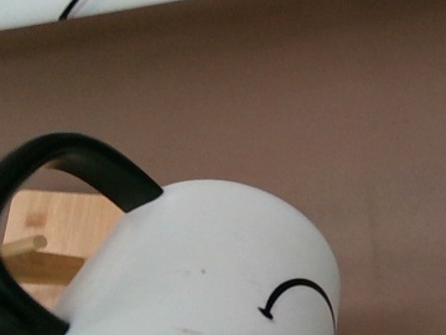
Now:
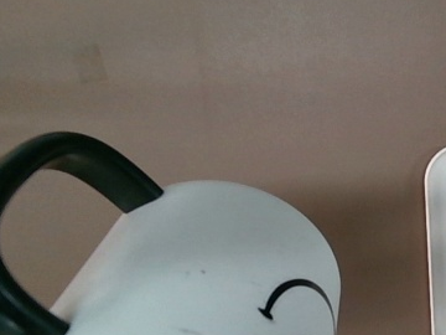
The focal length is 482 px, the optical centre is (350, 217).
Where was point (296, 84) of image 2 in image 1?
out of view
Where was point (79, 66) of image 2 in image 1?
hidden
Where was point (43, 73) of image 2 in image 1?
hidden
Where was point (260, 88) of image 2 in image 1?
[426, 255]
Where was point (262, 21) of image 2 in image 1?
[426, 196]
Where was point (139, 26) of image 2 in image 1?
[318, 206]
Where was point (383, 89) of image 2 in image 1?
out of view
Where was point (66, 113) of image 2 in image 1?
hidden
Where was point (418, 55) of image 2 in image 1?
out of view
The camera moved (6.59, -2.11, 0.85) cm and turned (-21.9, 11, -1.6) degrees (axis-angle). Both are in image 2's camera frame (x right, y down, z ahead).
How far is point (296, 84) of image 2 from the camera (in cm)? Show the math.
Match in image 1: out of view, so can't triangulate
Depth by eye ≈ 42.8 cm
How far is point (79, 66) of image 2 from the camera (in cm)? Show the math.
Match in image 1: hidden, so can't triangulate
Depth by eye ≈ 41.0 cm
